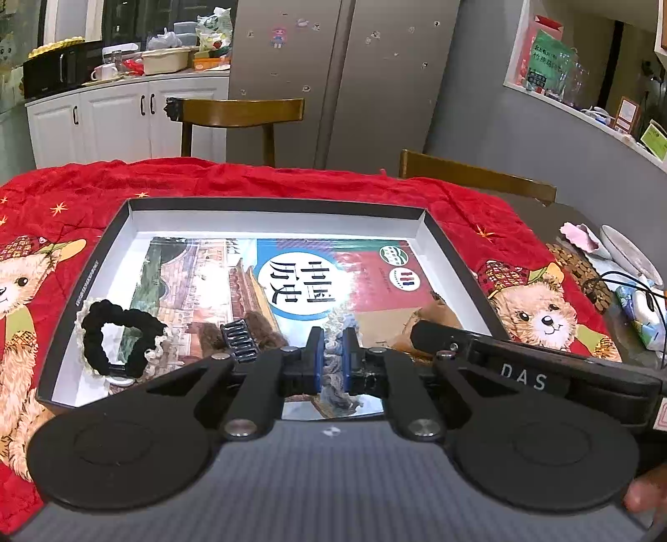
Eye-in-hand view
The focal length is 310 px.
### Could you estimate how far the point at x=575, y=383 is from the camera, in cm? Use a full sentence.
The point at x=575, y=383 appears at a camera distance of 7.9cm.

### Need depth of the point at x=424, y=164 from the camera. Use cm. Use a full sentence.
From where the picture was taken, the point at x=424, y=164 is about 60.9cm away.

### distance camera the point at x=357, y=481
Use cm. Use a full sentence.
The estimated depth of the point at x=357, y=481 from the camera is 4.5cm.

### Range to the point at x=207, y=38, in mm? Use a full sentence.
The point at x=207, y=38 sits 1297mm from the camera.

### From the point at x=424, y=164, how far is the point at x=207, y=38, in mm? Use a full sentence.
In the real scene, the point at x=424, y=164 and the point at x=207, y=38 are separated by 1532mm, point to point.

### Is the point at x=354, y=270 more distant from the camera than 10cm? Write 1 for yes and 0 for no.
1

